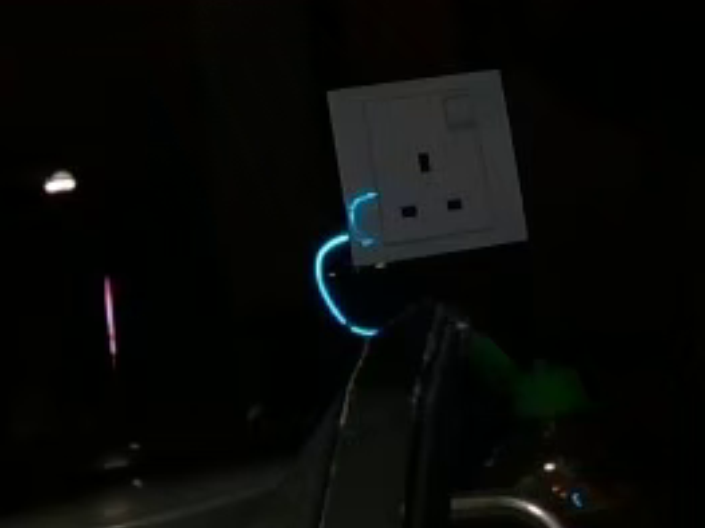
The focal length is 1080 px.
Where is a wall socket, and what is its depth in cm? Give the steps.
Location: (422, 146)
Opposite edges: (414, 81), (440, 253)
Span in the image = sqrt((440 - 414)^2 + (253 - 81)^2) = 174 px
True span: about 8.4 cm
Depth = focal length * true span / span in the image = 1080 * 8.4 / 174 = 52.1 cm
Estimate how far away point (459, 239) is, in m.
0.515
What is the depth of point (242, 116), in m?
0.513
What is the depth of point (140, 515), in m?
0.352
